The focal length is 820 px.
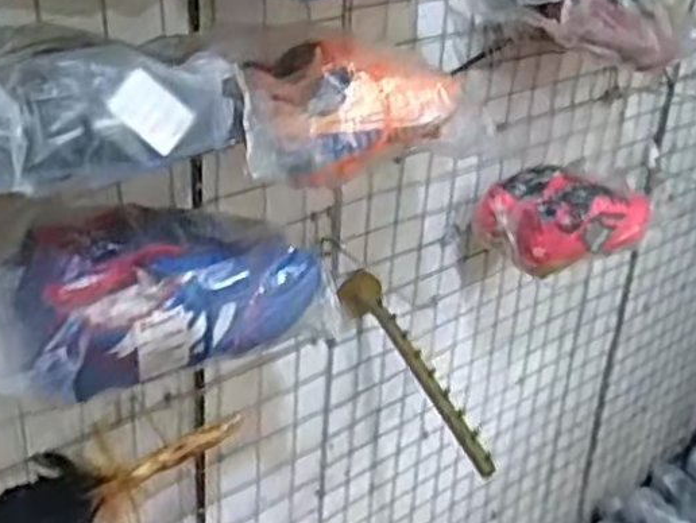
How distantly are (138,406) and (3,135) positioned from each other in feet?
1.561

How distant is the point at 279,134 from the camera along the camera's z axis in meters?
0.636

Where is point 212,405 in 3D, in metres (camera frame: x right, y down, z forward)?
(-0.157, 0.165, 1.010)

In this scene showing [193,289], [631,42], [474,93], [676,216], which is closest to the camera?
[193,289]

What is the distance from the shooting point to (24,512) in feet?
2.392

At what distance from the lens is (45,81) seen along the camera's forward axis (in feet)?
1.812

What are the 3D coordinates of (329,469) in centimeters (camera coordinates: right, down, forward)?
(-2.3, 29.6, 124.3)

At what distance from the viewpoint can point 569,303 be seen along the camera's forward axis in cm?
153.0

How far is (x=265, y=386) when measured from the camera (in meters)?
1.075

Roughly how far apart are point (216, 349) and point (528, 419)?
102.8 centimetres

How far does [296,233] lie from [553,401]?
869 millimetres

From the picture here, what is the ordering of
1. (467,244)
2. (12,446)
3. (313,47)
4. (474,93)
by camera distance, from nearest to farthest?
1. (313,47)
2. (12,446)
3. (474,93)
4. (467,244)

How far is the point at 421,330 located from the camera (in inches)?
48.12

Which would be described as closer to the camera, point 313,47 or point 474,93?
point 313,47

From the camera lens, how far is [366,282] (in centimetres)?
105.9

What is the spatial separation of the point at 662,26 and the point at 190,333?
72.7 centimetres

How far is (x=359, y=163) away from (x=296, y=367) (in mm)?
419

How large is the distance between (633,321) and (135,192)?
3.979ft

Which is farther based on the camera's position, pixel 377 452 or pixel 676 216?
pixel 676 216

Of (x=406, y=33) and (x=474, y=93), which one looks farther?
(x=474, y=93)

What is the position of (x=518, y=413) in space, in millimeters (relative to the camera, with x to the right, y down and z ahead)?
(320, 276, 1564)

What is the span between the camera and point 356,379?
118.8cm

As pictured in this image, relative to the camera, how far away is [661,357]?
186.1 centimetres
